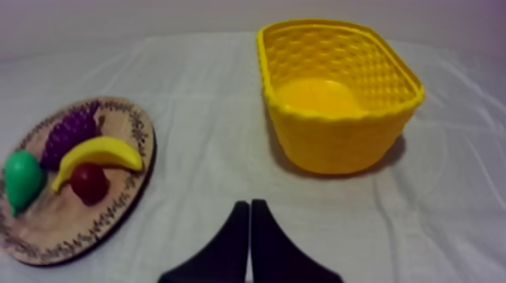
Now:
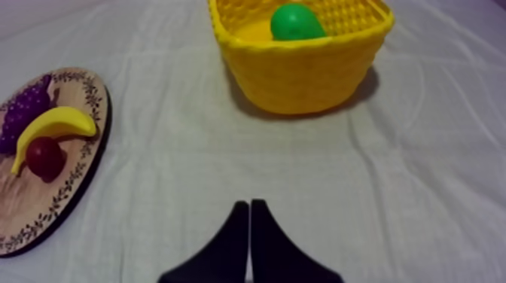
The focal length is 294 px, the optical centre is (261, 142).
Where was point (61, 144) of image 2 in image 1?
[105, 171]
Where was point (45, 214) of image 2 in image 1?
[84, 234]
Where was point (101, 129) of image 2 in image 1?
[146, 165]
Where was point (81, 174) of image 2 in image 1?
[124, 204]
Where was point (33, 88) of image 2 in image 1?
[80, 112]
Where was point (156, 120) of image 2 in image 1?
[199, 164]
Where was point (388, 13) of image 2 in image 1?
[419, 88]
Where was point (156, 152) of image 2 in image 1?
[197, 194]
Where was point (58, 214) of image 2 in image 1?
[98, 237]
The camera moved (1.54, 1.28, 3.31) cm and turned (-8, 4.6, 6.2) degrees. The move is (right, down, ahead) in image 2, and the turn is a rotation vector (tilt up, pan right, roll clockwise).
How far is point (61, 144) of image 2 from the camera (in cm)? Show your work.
Match in image 1: (105, 171)
Lens distortion: too large to triangulate
Depth by eye ≈ 30.5 cm
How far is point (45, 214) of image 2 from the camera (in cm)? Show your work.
Match in image 1: (84, 234)
Lens distortion: too large to triangulate
Depth by eye ≈ 24.8 cm
